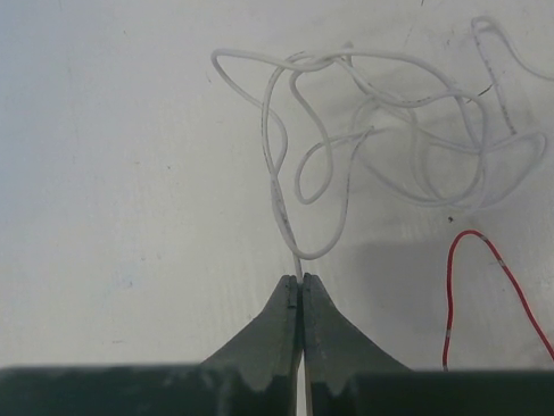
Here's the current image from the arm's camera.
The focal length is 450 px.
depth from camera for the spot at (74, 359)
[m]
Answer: roughly 0.284 m
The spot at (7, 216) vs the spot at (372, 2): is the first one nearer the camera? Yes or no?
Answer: no
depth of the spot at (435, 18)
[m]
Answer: roughly 0.181 m
